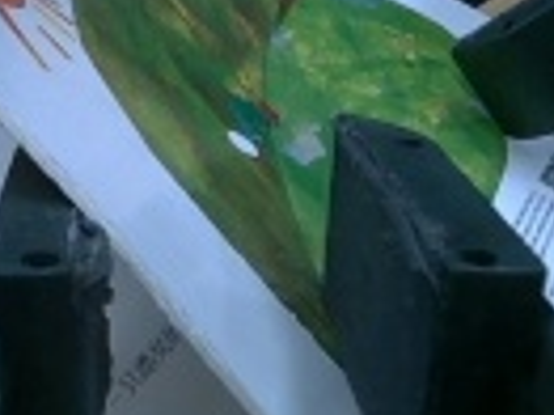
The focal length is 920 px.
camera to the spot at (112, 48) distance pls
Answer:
The depth is 4.8 inches.
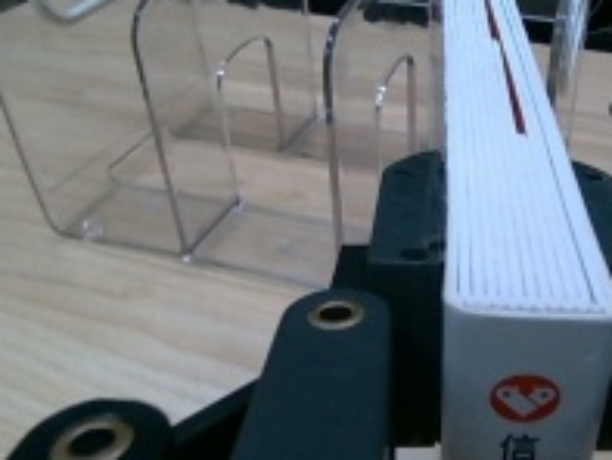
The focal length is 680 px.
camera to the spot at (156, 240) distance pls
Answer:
The depth is 13.9 inches.
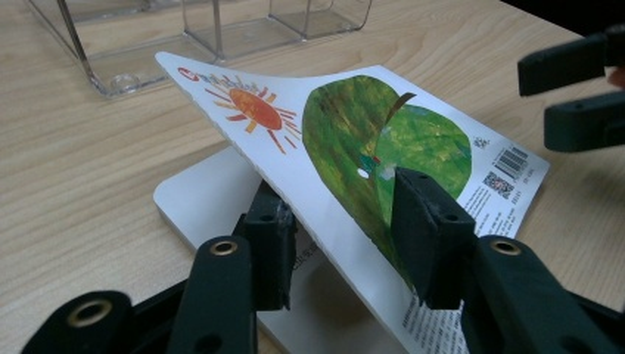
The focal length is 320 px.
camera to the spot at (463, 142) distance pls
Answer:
The depth is 7.5 inches.
